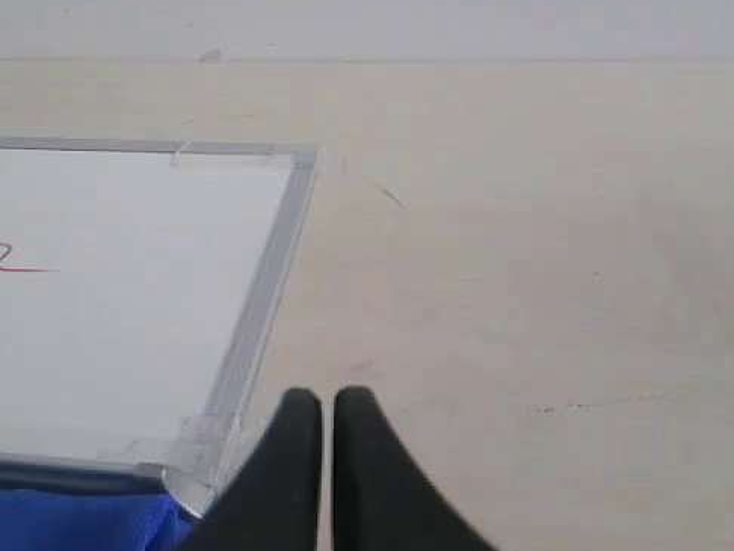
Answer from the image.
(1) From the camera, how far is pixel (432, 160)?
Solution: About 20.7 inches.
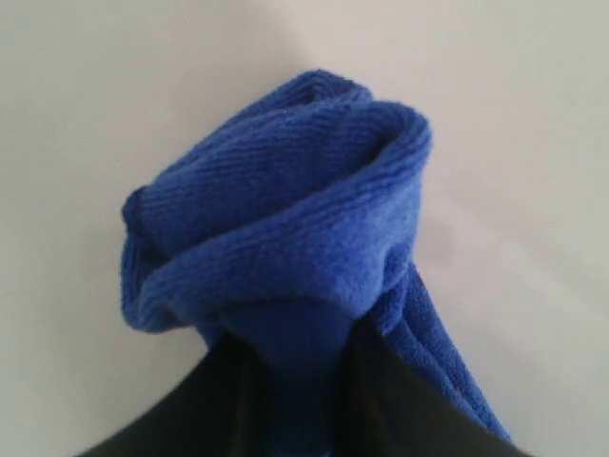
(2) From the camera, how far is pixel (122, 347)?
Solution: About 5.5 inches.
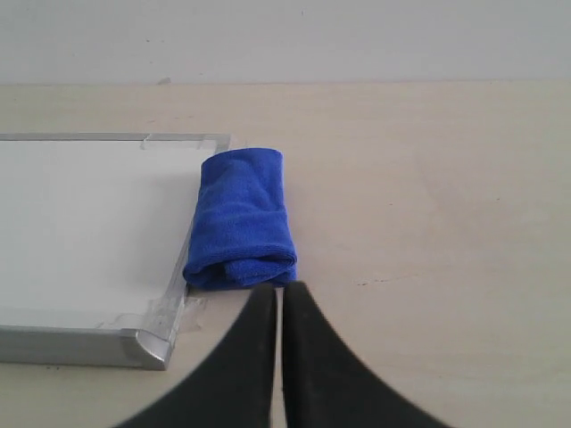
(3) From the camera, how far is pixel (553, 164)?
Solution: About 18.6 inches.
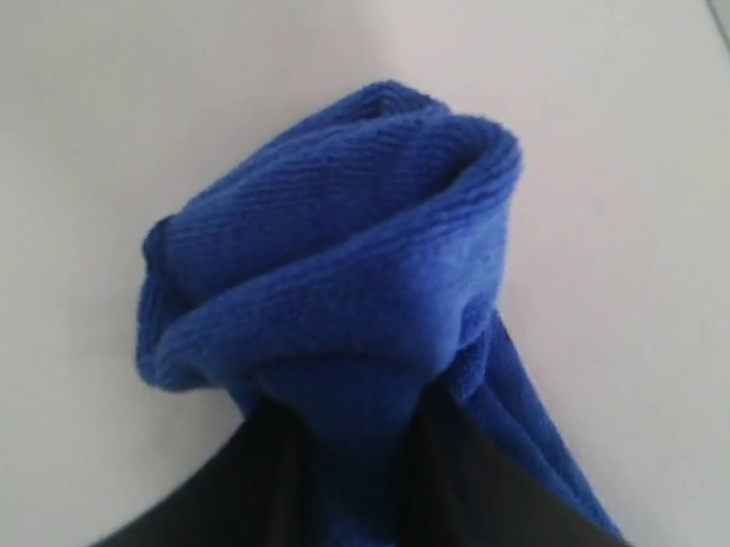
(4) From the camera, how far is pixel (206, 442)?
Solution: About 5.3 inches.
